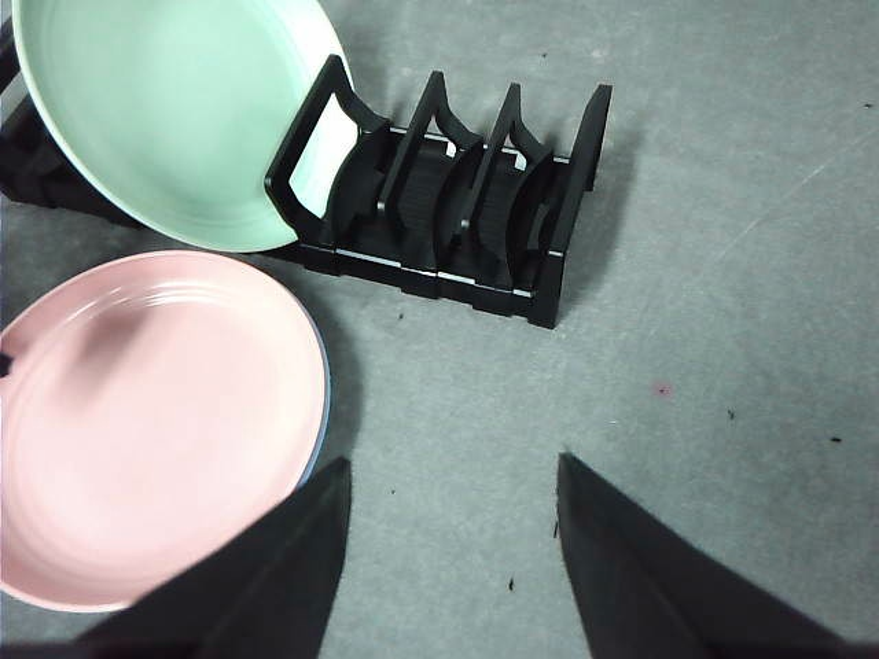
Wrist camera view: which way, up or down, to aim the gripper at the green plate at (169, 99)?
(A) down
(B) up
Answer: (B)
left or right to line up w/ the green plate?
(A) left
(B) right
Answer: (A)
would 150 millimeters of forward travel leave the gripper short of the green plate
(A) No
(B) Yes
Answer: (B)
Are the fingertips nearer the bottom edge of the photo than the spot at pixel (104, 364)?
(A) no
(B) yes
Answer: (B)
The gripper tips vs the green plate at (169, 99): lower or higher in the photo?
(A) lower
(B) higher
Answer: (A)
